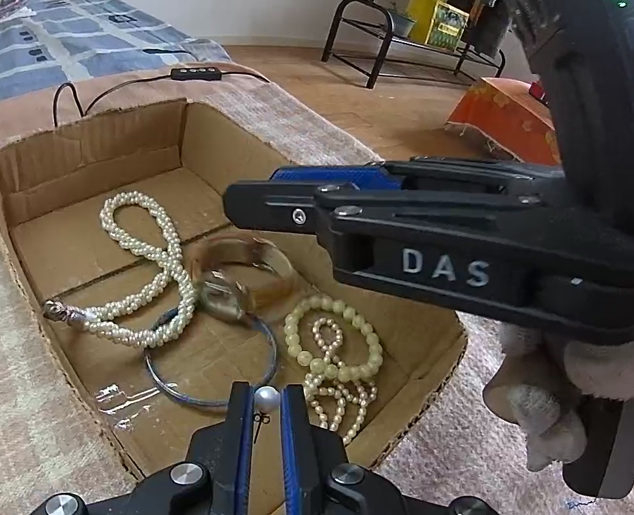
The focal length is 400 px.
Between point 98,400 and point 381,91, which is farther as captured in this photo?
point 381,91

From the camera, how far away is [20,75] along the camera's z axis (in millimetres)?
427

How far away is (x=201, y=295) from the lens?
220 millimetres

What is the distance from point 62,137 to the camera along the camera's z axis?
0.219 m

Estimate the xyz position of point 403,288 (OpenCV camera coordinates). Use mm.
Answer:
(20, 7, 92)

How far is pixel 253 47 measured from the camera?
1.728 meters

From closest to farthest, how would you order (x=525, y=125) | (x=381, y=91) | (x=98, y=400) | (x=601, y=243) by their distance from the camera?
1. (x=601, y=243)
2. (x=98, y=400)
3. (x=525, y=125)
4. (x=381, y=91)

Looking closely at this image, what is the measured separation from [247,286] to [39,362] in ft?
0.426

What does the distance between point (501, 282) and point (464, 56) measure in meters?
2.576

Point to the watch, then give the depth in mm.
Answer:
(225, 301), 217 mm

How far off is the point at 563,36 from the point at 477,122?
159.4 centimetres

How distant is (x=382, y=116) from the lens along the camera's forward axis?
4.846 feet

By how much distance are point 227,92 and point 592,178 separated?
44.0 centimetres

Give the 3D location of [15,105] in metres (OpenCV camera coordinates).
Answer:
(-0.323, -0.181, 0.330)

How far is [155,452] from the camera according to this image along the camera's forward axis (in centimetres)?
15.6

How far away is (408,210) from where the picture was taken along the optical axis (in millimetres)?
102

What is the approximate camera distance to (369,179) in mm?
159

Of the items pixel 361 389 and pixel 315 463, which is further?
pixel 361 389

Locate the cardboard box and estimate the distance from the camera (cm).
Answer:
(432, 384), 17.1 cm
